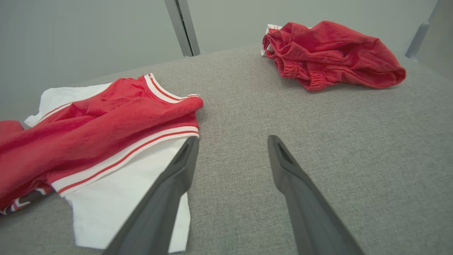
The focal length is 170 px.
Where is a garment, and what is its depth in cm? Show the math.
Position in the image: (324, 55)
Opposite edges: (332, 22), (334, 84)
Span in the image = sqrt((334 - 332)**2 + (84 - 22)**2) = 62 px
Physical span ~ 7.7 cm
Distance = focal length * physical span / span in the image = 170 * 7.7 / 62 = 21.1 cm
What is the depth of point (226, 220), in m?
0.150
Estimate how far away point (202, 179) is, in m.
0.175
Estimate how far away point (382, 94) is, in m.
0.221
